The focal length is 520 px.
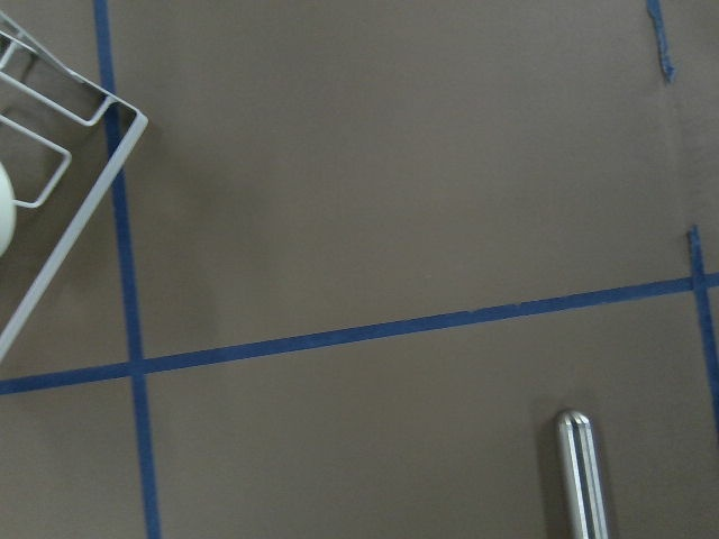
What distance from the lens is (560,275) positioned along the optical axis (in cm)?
37.2

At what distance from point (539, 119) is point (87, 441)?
0.390 metres

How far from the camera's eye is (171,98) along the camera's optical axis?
0.371 meters

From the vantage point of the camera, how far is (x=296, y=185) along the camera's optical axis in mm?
370

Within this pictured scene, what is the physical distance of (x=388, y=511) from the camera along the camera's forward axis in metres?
0.359

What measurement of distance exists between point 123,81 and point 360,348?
25.4cm

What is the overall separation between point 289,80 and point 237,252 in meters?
0.129

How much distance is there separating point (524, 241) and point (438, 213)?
0.064m

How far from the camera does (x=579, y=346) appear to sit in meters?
0.369

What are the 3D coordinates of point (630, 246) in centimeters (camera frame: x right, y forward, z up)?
(19.4, 37.4, 1.9)

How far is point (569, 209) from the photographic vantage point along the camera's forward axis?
375mm

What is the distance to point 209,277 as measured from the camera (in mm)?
365

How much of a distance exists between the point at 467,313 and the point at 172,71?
27.2 cm

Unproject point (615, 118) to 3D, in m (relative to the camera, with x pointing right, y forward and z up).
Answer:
(0.185, 0.380, 0.112)

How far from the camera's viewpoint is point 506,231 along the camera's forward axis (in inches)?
14.67

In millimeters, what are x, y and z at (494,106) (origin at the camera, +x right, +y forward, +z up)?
(97, 378, 120)

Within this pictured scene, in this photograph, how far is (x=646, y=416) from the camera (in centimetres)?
36.8

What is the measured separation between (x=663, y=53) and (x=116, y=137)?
1.317 ft
